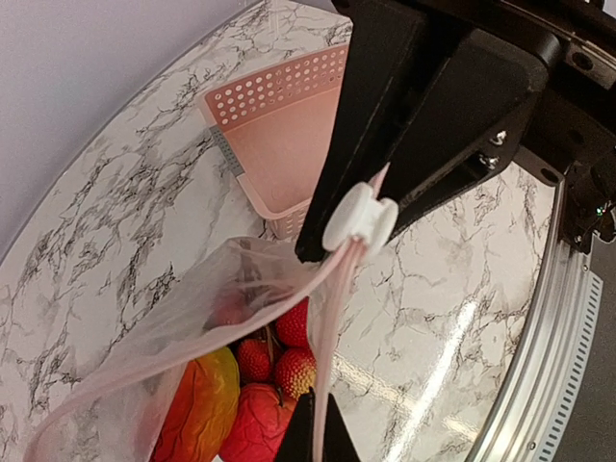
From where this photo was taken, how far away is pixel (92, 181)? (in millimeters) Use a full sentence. From the lens, pixel (92, 181) is about 414 mm away.
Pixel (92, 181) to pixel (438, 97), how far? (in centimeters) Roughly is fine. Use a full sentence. The real-world distance between pixel (92, 181) and pixel (438, 97) is approximately 51 cm.
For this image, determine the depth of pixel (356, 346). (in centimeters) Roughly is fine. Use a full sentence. Along the camera's viewing axis, pixel (356, 346) is 34 cm out.
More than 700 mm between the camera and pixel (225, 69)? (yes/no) No.
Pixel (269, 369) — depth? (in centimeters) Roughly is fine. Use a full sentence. From the viewpoint of this photo, pixel (269, 369) is 22 cm away.
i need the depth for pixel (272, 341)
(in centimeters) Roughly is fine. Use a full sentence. In this image, the depth of pixel (272, 341) is roughly 22 cm.
